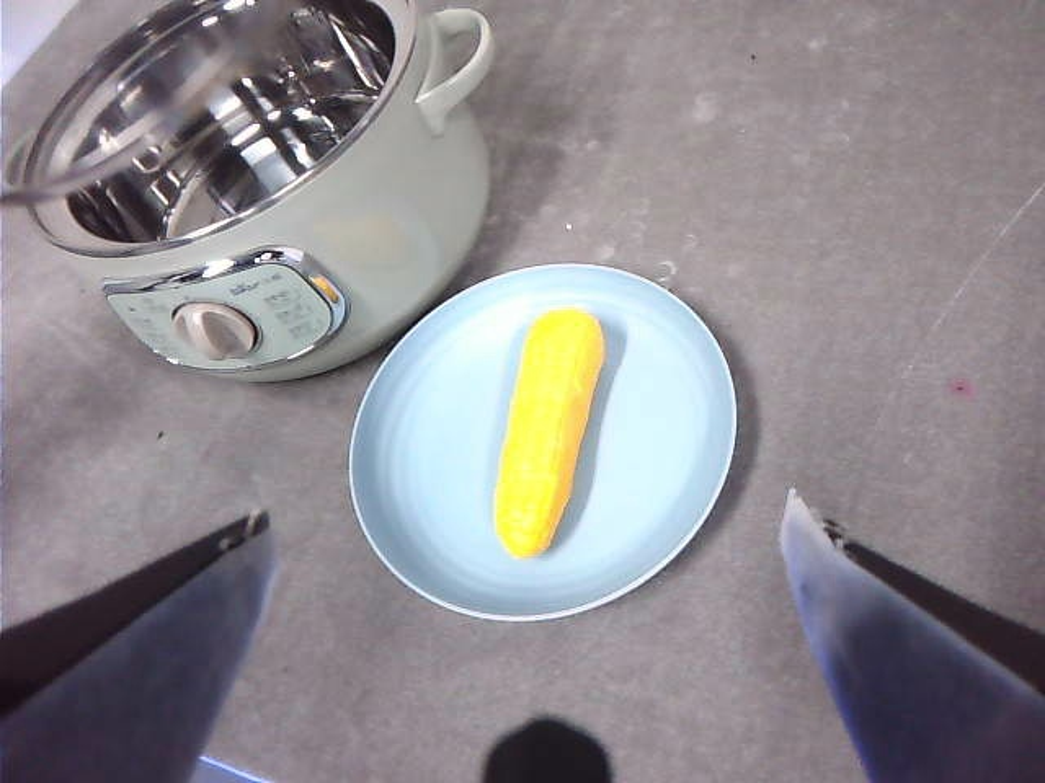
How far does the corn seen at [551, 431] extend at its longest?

12.9 cm

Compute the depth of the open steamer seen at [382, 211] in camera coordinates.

37.2 cm

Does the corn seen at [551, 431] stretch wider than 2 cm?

Yes

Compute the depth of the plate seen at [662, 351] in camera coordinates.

38.8 cm

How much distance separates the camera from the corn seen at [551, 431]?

34.7 cm

